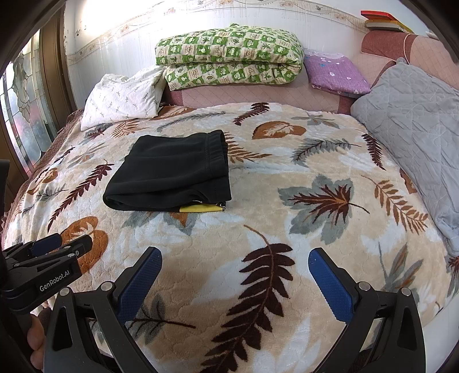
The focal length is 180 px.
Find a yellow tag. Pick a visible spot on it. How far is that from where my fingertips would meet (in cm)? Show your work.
Where the fingertips would meet: at (235, 246), depth ≈ 12.9 cm
Yellow tag: at (198, 209), depth ≈ 23.6 cm
Forward = object depth - fingertip depth = 23.6 - 12.9 = 10.7 cm
Right of the fingertips ≈ -5.0 cm
Down from the fingertips ≈ -2.1 cm
Distance = √(forward² + right² + down²) = √(10.7² + (-5.0)² + (-2.1)²) = 12.0 cm
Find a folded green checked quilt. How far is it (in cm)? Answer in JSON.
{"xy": [229, 63], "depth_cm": 46.1}
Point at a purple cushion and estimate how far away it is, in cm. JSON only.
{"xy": [335, 74], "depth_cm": 47.1}
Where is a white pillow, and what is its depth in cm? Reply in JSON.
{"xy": [123, 97], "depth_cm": 48.2}
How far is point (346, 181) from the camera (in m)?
0.277
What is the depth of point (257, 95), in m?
0.567
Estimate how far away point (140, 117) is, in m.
0.523
